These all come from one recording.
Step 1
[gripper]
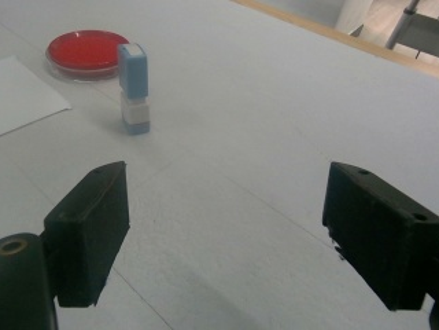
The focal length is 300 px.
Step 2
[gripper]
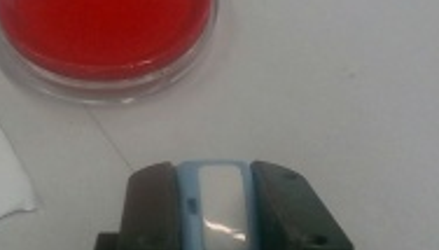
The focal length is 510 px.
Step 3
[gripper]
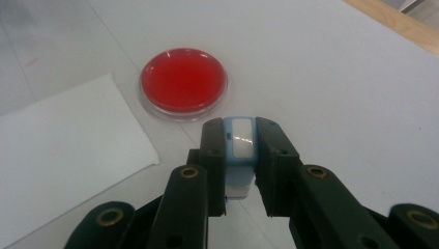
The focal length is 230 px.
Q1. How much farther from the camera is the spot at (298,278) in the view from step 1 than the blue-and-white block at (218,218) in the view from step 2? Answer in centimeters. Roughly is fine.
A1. 7

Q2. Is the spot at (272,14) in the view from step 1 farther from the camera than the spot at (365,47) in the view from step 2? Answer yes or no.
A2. Yes.

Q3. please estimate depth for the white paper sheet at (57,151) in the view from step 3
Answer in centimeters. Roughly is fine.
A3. 18

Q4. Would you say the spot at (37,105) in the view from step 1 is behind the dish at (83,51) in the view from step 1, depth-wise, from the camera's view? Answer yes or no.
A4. No.

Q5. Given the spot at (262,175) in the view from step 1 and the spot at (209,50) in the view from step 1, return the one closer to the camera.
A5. spot at (262,175) in the view from step 1

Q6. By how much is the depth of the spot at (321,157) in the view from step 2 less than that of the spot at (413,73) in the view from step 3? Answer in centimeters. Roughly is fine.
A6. 8

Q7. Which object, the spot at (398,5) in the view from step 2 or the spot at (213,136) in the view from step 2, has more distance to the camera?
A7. spot at (398,5) in the view from step 2

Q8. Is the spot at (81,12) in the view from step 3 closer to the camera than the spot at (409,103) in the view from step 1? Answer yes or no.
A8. Yes.

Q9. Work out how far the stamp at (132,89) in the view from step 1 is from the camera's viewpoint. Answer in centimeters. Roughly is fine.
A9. 19

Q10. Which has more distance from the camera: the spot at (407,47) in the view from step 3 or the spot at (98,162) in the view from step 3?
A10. spot at (407,47) in the view from step 3

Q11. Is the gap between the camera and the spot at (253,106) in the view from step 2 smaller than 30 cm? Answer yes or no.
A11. Yes.

